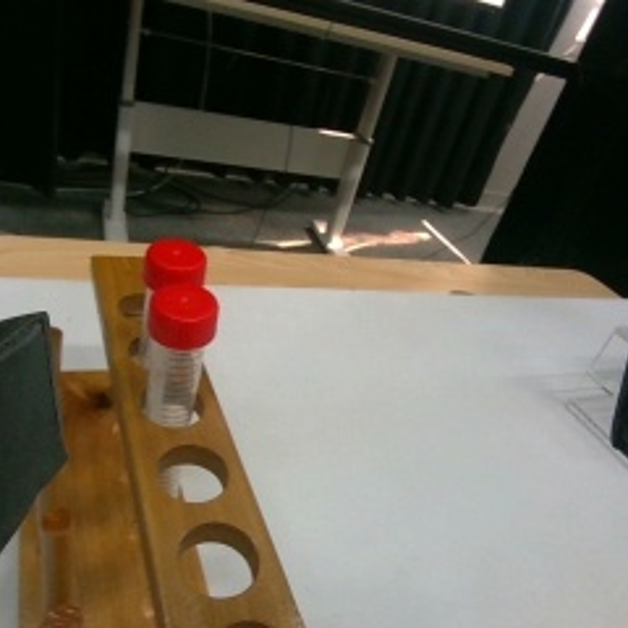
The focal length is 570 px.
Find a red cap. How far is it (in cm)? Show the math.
Pixel: (184, 310)
Edges: (151, 312), (216, 321)
Apparent size = √((216 − 151)² + (321 − 312)²) = 66 px
True size ≈ 1.9 cm
Depth = focal length × true size ÷ apparent size = 570 × 1.9 ÷ 66 = 16.4 cm
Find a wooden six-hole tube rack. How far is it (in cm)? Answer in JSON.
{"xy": [113, 535], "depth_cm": 22.9}
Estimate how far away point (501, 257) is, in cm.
165.9
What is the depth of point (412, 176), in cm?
251.9
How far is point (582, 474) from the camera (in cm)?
35.8
